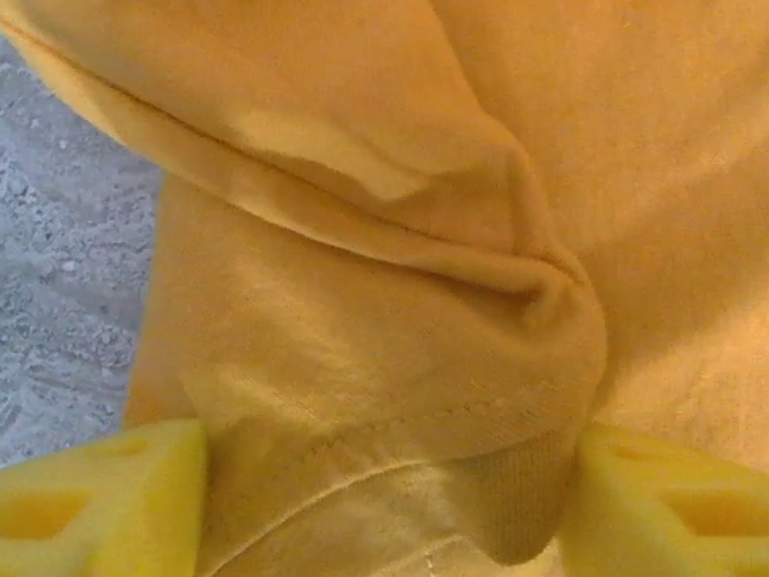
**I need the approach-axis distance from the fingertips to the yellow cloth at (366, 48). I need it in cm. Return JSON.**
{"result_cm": 1.6}

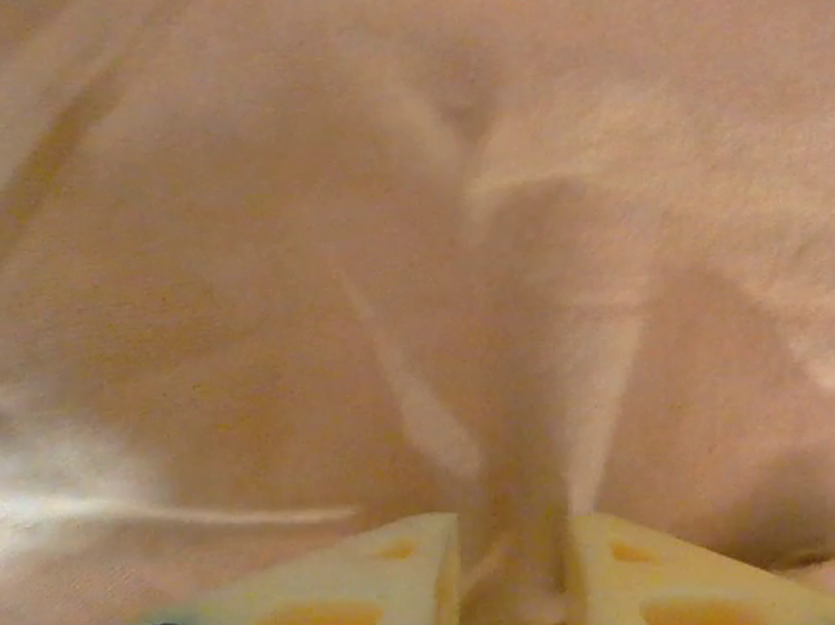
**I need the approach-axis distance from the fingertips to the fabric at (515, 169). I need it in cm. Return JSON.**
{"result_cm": 1.7}

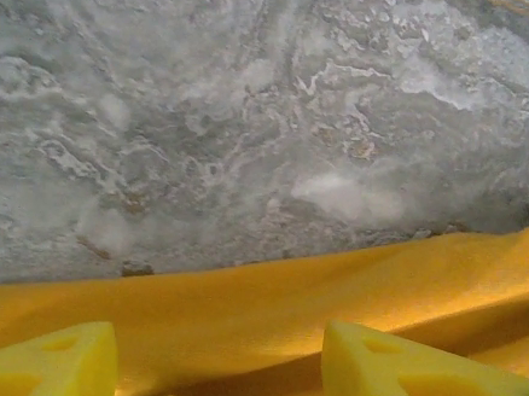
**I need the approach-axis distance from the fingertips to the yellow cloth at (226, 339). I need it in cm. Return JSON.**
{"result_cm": 1.5}

